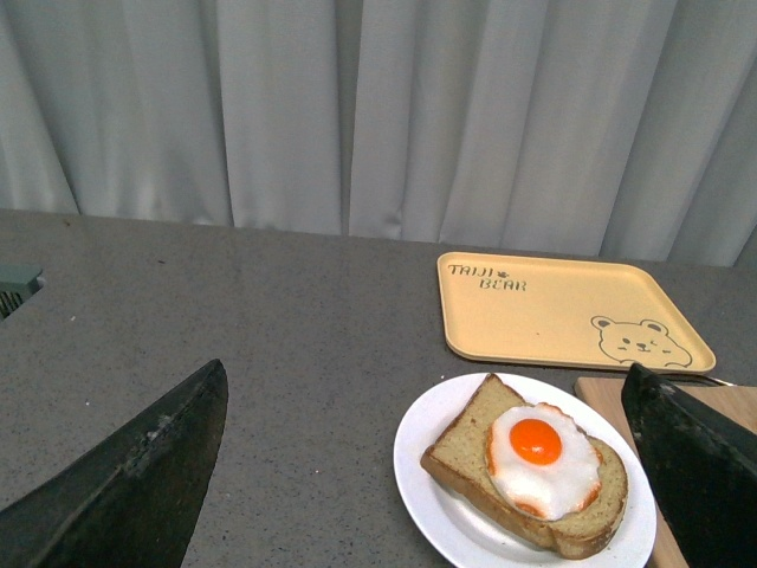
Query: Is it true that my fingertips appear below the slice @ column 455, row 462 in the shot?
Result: No
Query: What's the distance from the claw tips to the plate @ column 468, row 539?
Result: Approx. 28.2 cm
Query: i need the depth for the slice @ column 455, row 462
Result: Approx. 34.7 cm
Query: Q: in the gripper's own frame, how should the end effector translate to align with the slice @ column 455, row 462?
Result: Right 4.7 cm; down 21.6 cm
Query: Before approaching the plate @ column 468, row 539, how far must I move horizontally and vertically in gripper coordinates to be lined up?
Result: Right 5.4 cm; down 24.9 cm
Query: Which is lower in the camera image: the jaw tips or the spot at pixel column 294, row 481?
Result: The spot at pixel column 294, row 481
